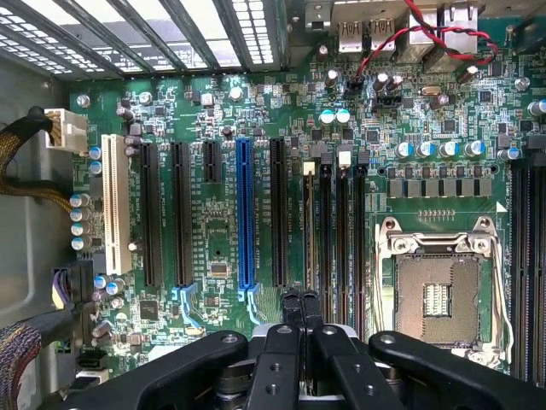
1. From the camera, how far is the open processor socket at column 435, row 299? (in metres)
0.205 m
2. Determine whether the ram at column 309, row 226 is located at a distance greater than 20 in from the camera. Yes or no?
no
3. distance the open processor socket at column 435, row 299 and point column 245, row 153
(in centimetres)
14.7 cm
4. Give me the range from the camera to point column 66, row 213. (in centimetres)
22.0 cm
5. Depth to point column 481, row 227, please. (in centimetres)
20.0 cm
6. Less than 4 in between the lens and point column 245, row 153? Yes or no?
no
